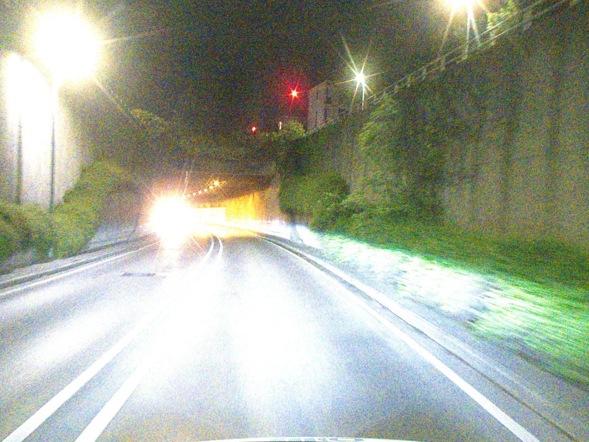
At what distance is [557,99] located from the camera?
873cm

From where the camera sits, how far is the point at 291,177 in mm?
38687

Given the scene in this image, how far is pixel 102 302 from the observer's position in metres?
9.96

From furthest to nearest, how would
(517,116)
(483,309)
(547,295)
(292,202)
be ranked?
(292,202), (517,116), (483,309), (547,295)

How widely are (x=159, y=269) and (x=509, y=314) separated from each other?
461 inches

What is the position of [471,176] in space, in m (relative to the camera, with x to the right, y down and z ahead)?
(3.60, -0.85, 12.12)

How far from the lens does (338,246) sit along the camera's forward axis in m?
19.6

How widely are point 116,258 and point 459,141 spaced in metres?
12.1

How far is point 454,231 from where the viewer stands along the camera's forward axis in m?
11.1

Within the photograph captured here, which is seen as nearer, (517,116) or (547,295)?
(547,295)

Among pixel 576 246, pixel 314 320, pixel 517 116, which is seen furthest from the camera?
pixel 517 116

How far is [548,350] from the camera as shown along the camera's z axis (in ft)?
19.0

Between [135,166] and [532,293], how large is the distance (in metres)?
31.4

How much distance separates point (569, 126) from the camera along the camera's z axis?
8444 mm

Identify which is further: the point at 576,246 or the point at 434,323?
the point at 434,323

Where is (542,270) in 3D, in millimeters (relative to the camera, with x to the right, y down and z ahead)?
(2619, 502, 6310)

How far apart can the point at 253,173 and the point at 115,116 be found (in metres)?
19.3

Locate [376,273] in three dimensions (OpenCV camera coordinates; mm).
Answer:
(1889, 1151, 13844)

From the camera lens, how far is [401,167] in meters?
17.8

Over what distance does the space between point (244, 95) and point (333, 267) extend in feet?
120

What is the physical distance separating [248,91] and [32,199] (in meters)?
36.2

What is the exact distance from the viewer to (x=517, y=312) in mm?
6525
